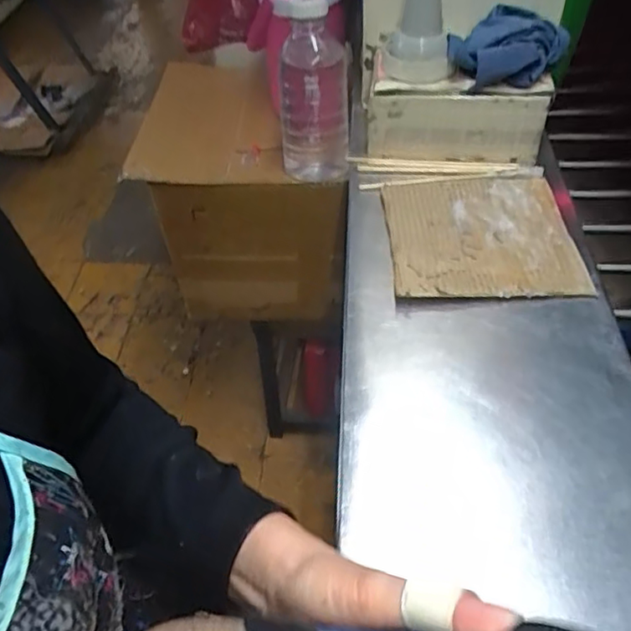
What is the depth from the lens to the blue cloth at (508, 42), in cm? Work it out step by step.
Edges: (447, 45), (569, 45)
Physical size across the view ≈ 12.6 cm
Apparent size = 569 − 447 = 122 px
Focal length ≈ 610 px
Depth = focal length × physical size / apparent size = 610 × 12.6 / 122 = 63.0 cm
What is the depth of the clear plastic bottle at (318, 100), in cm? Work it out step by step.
Edges: (311, 19), (315, 183)
Physical size across the view ≈ 21.1 cm
Apparent size = √((315 − 311)² + (183 − 19)²) = 164 px
Depth = focal length × physical size / apparent size = 610 × 21.1 / 164 = 78.5 cm
